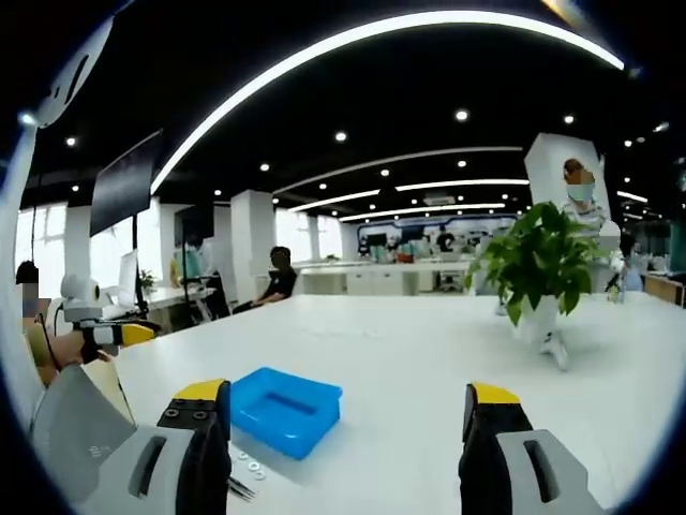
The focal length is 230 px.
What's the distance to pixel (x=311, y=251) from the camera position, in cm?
559.2 centimeters
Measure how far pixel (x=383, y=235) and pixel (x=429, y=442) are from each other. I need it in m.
5.299 meters
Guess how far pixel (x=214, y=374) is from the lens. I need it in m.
0.417 meters
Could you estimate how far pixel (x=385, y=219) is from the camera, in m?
5.344 meters
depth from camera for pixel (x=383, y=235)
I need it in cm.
533.0 centimeters
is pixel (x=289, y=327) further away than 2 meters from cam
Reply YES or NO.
NO
